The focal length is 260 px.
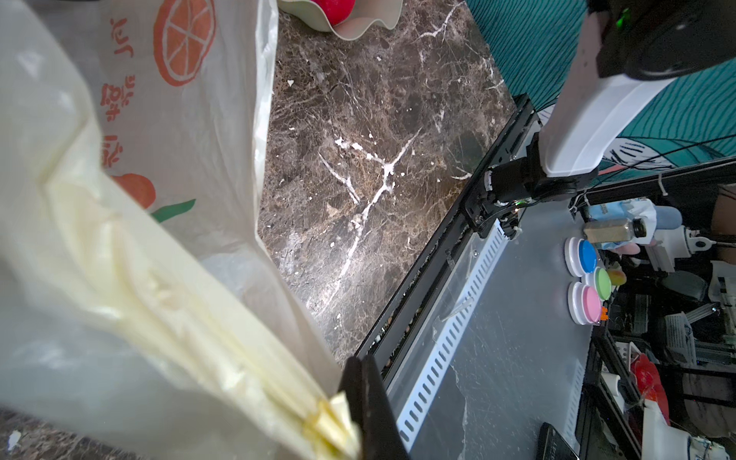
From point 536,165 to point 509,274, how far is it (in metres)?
0.187

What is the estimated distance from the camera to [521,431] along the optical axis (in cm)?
41.0

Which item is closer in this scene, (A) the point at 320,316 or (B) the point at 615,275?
(A) the point at 320,316

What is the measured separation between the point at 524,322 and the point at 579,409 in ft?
0.822

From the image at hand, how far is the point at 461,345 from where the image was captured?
36.4 centimetres

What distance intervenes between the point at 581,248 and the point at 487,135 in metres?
0.344

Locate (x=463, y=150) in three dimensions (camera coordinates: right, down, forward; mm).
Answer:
(174, -116, 440)

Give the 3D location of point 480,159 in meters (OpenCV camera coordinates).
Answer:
(0.214, -0.106, 0.465)

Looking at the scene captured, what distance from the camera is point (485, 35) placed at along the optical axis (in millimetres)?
582

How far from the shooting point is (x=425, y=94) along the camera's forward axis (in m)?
0.407

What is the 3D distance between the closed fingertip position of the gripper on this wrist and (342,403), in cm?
2.6

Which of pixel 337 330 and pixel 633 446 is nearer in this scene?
pixel 337 330

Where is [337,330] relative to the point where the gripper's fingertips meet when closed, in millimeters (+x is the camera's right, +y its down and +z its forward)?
(-26, 56, 176)

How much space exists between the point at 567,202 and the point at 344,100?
630 millimetres

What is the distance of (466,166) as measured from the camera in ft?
1.437

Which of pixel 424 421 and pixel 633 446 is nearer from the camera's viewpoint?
pixel 424 421

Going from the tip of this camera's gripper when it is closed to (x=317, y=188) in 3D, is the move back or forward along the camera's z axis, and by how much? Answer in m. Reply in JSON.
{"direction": "forward", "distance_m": 0.188}

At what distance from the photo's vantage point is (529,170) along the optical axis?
0.375 m

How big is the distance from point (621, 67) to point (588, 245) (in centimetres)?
56.0

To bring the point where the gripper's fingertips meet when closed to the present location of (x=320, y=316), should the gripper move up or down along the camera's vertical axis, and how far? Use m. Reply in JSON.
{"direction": "down", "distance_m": 0.039}

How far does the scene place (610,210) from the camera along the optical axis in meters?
0.642

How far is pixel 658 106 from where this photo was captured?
0.499m

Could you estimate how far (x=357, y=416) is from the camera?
2.69 inches

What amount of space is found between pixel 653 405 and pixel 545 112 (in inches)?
29.32

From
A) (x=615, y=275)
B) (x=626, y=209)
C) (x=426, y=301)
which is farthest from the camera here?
(x=615, y=275)

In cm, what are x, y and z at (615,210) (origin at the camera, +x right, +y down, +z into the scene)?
(62.5, -2.8, 63.5)

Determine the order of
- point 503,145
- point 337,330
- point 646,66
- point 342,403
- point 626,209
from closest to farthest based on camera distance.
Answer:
point 342,403
point 646,66
point 337,330
point 503,145
point 626,209
